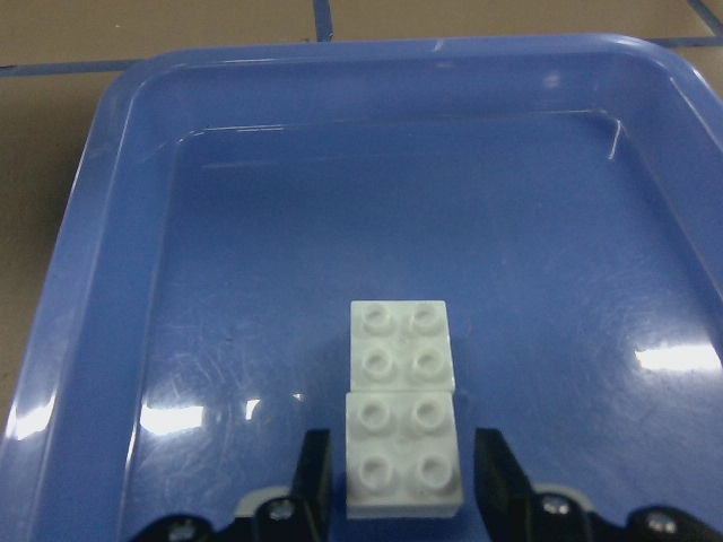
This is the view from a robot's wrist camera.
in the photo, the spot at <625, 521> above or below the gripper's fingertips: below
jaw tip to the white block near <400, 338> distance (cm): 4
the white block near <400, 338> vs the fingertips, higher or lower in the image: higher
